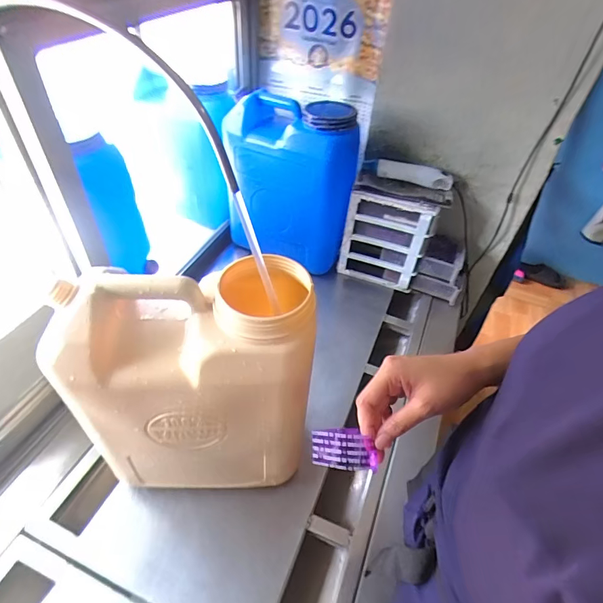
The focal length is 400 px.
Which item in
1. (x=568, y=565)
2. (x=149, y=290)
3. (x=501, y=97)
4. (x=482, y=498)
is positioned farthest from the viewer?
(x=501, y=97)

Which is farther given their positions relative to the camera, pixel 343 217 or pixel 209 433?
pixel 343 217

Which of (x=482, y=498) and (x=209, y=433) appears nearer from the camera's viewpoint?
(x=482, y=498)

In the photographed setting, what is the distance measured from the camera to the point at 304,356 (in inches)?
18.29

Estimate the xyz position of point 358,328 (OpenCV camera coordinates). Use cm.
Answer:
(14.6, 7.1, 102.3)

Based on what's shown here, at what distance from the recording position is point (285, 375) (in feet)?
1.496

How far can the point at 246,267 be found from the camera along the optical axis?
502mm

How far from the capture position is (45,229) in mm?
671

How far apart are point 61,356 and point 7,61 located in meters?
0.371

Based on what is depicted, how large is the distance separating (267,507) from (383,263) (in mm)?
645

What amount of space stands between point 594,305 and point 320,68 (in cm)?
90.4

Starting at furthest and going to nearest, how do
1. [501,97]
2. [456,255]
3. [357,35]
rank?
[456,255] → [357,35] → [501,97]

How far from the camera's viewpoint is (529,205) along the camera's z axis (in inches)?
37.23

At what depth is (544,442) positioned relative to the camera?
0.211 m

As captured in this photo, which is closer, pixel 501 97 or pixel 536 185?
pixel 501 97

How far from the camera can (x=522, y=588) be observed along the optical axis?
179mm

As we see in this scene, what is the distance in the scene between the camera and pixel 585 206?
176.6cm

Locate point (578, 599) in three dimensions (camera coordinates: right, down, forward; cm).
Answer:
(11.1, 12.0, 15.9)

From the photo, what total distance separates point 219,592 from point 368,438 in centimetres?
43.5

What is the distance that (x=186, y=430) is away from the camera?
0.520m

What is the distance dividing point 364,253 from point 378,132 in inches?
11.60

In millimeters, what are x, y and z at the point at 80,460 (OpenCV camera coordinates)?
(-397, 285, 710)

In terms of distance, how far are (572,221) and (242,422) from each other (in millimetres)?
1921
